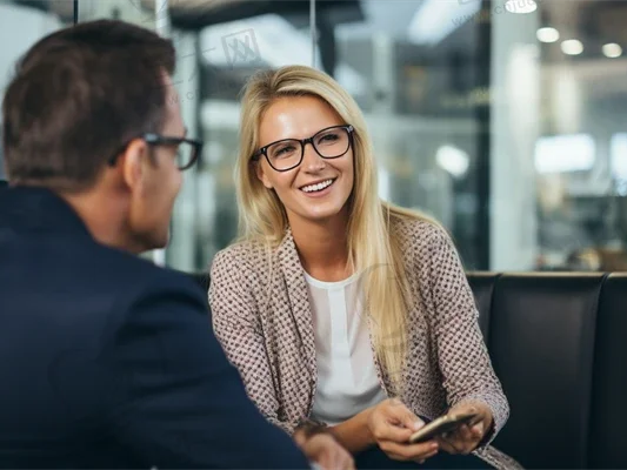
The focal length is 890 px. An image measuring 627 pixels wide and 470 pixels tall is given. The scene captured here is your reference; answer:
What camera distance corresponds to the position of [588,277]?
2.14 m

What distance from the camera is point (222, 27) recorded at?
380 centimetres

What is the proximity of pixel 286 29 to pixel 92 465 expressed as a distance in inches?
148

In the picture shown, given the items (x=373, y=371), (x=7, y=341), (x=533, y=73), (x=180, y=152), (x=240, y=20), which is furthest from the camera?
(x=533, y=73)

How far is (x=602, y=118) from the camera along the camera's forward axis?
466cm

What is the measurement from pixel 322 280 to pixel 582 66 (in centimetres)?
325

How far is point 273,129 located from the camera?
194 centimetres

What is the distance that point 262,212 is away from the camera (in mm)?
2053

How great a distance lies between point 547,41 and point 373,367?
334 cm

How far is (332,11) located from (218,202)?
128cm

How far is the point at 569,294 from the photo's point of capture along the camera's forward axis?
6.96 ft

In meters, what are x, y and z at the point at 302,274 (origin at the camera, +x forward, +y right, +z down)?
(1.92, -0.02, 0.09)

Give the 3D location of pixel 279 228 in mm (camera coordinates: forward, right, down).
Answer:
(2039, -78, -15)

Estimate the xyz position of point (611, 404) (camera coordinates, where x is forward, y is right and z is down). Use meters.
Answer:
(2.03, 0.68, 0.39)

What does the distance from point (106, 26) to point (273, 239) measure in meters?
1.07

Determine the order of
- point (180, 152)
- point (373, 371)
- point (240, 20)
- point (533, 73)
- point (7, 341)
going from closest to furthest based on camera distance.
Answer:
point (7, 341), point (180, 152), point (373, 371), point (240, 20), point (533, 73)

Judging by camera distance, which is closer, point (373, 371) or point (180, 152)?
point (180, 152)

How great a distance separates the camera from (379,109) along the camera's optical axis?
529 cm

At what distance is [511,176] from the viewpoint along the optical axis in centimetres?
492

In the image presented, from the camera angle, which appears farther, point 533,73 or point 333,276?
point 533,73

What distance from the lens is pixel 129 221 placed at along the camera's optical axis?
3.21 ft

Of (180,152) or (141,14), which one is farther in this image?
(141,14)

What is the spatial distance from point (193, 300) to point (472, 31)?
426 cm
